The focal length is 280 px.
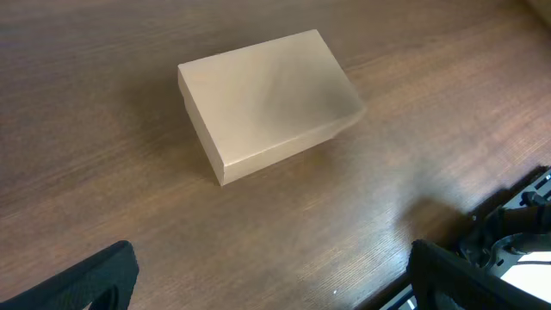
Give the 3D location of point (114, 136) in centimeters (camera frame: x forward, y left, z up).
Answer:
(37.8, 21.9, 2.6)

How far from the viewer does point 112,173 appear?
361mm

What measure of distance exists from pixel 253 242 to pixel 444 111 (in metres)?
0.430

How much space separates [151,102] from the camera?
0.406 m

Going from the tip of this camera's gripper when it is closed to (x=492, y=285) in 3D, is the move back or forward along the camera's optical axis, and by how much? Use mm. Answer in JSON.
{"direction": "back", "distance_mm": 32}

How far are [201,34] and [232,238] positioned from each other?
1.097 ft

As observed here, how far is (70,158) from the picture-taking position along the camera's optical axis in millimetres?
356

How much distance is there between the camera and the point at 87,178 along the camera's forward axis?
1.156ft

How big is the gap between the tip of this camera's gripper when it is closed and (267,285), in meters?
0.292

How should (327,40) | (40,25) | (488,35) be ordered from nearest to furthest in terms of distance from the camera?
(40,25) → (327,40) → (488,35)

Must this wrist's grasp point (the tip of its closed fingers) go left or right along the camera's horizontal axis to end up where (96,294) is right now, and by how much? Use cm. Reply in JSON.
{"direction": "left", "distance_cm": 4.8}

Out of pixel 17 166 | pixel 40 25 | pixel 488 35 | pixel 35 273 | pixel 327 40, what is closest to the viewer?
pixel 35 273

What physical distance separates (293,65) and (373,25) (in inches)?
12.32

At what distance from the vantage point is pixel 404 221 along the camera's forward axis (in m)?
0.428

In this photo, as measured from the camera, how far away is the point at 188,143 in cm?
39.7

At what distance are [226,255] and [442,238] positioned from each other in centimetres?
33.0

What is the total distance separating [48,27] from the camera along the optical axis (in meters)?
0.412

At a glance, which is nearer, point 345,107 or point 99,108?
point 345,107

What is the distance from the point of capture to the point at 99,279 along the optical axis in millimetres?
76

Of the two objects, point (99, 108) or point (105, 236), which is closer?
point (105, 236)

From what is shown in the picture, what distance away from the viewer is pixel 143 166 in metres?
0.373

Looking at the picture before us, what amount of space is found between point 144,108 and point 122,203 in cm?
13.8

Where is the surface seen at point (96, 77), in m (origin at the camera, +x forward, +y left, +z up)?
(0.401, 0.260, 0.114)

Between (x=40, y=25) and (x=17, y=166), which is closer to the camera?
(x=17, y=166)

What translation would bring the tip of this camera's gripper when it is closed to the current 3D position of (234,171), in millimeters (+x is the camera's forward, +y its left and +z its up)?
(240, 49, 14)

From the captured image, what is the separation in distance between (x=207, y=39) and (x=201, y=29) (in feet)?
0.068

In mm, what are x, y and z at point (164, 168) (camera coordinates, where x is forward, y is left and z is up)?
(378, 151, -17)
